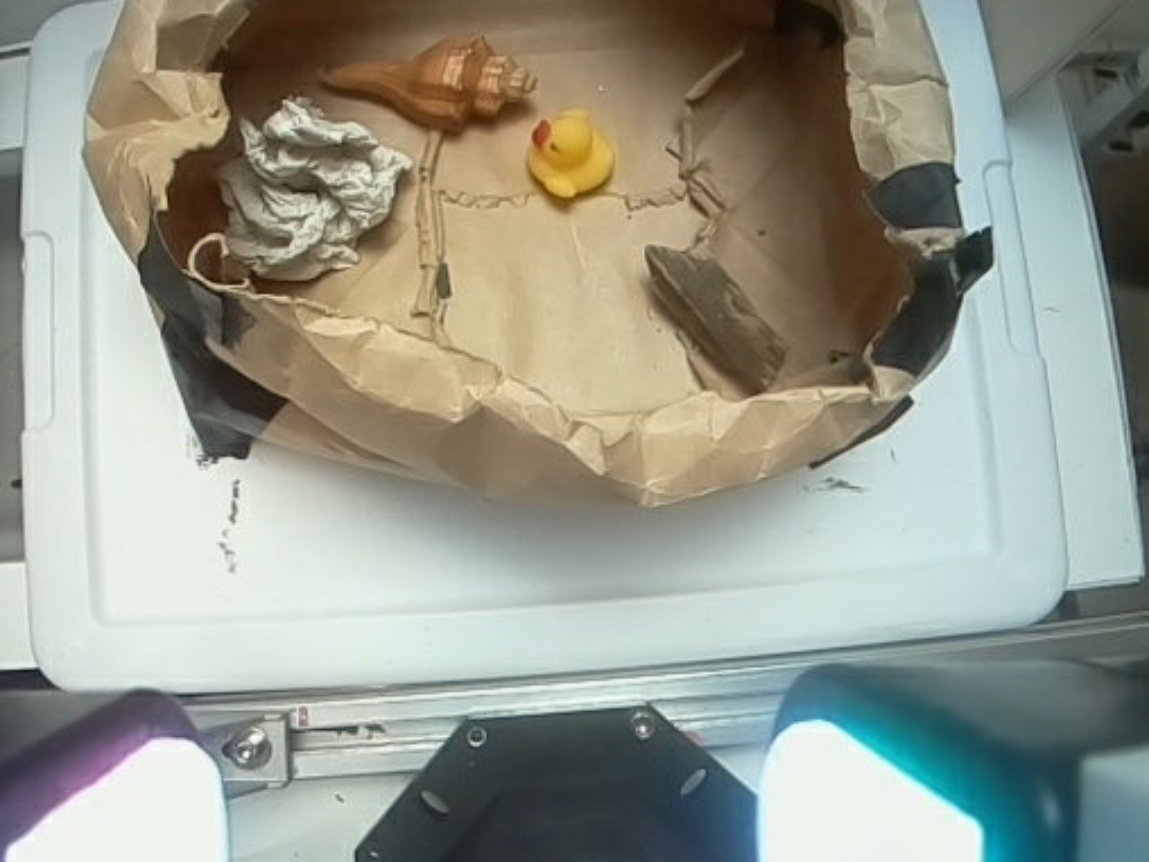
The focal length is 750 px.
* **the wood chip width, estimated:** 2.5 centimetres.
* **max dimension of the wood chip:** 6.7 centimetres.
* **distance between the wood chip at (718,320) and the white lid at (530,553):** 11.4 centimetres.
